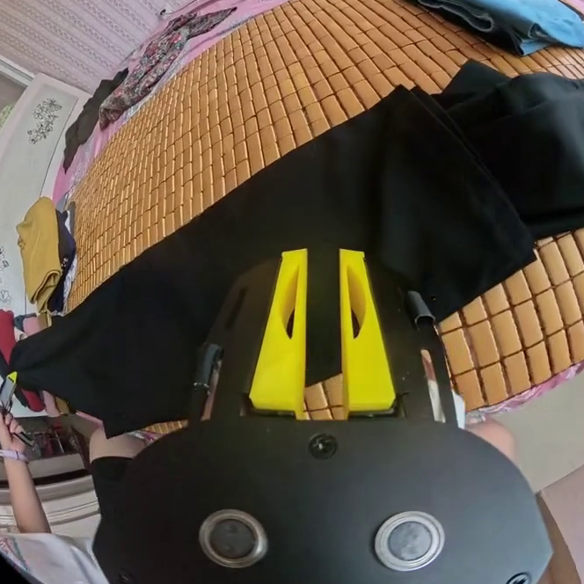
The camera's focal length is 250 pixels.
> Along the viewing direction, how far away is point (529, 253)? Round it.
Its depth is about 14 centimetres.
> Depth estimate for point (514, 242), please. Round it.
Close to 14 centimetres.
> Can you measure point (278, 243) to point (221, 110)? Round it.
27 centimetres
> Estimate how far from the lens point (477, 385) is. Round it.
I'd say 16 centimetres.
> What's the distance from my viewpoint to point (239, 150)? Round it.
Point (239, 150) sits about 29 centimetres away.
> Which one is less deep in the scene, point (278, 243) or point (221, 110)?
Going with point (278, 243).
> How much distance lies between point (477, 385) and point (529, 253), point to point? Round it.
Roughly 12 centimetres in a straight line.
